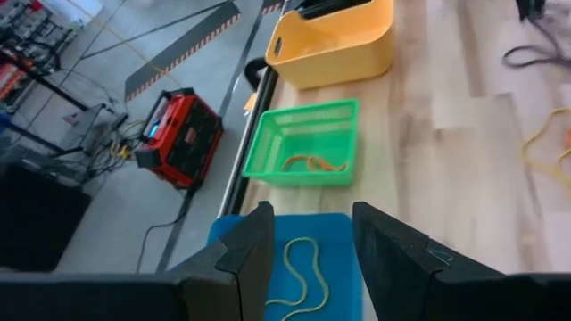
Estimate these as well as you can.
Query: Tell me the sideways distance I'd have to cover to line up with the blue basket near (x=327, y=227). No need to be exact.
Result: Roughly 3 centimetres right.
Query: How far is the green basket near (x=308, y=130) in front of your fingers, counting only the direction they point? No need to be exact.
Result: 34 centimetres or so.
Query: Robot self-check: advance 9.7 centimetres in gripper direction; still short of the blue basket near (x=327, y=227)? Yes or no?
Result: Yes.
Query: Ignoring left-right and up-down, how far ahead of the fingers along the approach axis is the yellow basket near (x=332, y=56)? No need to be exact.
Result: Approx. 35 centimetres.
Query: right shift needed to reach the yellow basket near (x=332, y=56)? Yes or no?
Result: Yes.
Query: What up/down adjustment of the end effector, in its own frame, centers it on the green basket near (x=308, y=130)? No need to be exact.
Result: Go 5 centimetres down.
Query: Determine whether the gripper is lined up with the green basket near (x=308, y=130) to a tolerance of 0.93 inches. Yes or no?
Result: No.
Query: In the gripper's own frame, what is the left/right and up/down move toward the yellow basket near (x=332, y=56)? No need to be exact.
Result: Shift 5 centimetres right and 6 centimetres up.
